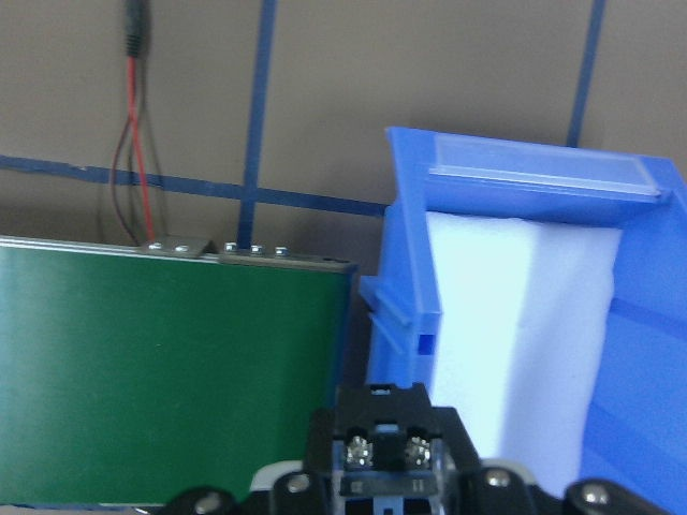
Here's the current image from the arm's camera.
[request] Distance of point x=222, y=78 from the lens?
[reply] 33.4 centimeters
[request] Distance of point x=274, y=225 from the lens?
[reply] 35.4 centimeters
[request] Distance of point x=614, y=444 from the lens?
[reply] 34.4 centimeters
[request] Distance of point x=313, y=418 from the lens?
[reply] 14.9 centimeters
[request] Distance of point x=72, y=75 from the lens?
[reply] 32.0 centimeters
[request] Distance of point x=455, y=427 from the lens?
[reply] 14.1 centimeters
